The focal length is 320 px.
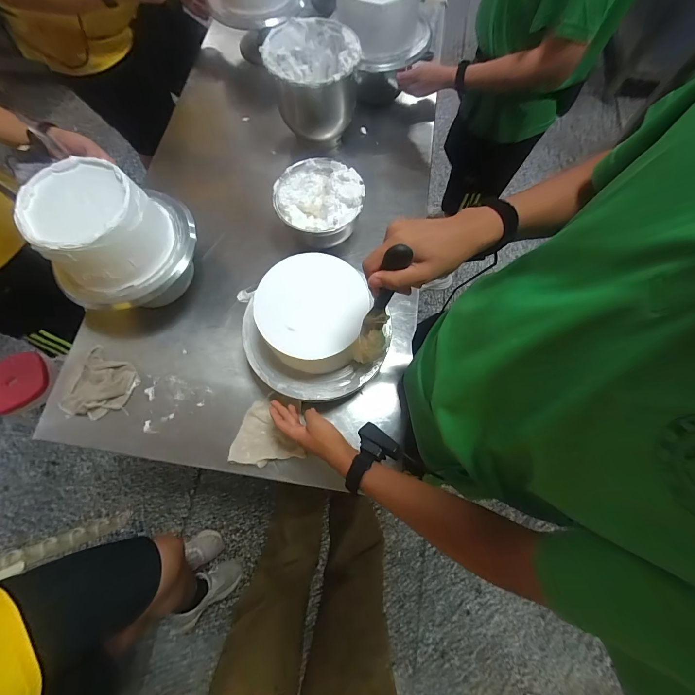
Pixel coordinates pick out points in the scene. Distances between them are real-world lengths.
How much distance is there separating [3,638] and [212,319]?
623mm

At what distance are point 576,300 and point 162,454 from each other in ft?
2.44

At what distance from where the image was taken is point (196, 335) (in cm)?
75.1

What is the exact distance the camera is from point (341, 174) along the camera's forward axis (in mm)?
739

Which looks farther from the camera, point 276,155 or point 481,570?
point 276,155

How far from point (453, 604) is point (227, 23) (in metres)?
2.02

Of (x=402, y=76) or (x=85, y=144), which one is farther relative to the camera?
(x=402, y=76)

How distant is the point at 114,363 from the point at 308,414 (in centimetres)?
49.9

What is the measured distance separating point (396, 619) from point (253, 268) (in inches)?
51.73

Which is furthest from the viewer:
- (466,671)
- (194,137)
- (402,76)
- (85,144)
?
(466,671)

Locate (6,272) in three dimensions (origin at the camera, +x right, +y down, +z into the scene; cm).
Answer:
(-79.3, -17.3, 75.5)

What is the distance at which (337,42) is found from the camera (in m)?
0.83

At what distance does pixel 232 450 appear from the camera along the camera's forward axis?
645 mm

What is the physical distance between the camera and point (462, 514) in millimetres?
421

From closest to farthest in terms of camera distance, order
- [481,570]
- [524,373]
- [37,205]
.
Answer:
[524,373] < [481,570] < [37,205]

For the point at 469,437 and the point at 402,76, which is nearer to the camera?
the point at 469,437

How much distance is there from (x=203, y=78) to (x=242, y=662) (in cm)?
150.3

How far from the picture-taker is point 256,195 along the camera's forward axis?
1.08 meters

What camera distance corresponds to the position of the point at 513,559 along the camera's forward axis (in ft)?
1.20

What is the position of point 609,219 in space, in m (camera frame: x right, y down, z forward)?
(0.213, -0.103, 0.263)

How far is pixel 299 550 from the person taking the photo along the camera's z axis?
87.4cm

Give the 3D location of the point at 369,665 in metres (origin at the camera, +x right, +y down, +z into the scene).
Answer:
(0.041, 0.604, 0.617)

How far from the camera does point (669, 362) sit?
7.98 inches
